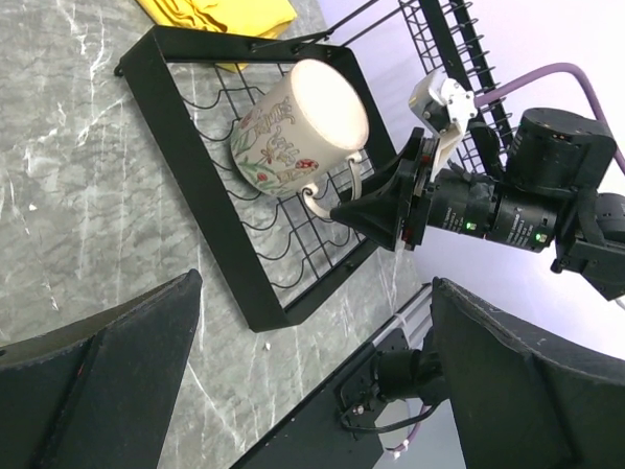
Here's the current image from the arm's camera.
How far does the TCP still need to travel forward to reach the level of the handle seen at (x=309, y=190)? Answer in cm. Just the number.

24.1

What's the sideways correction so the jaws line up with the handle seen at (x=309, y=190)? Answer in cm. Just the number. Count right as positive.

-2.0

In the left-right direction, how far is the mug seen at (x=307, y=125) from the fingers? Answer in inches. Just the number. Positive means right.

-0.7

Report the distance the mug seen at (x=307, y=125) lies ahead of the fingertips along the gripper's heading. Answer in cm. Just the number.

23.0

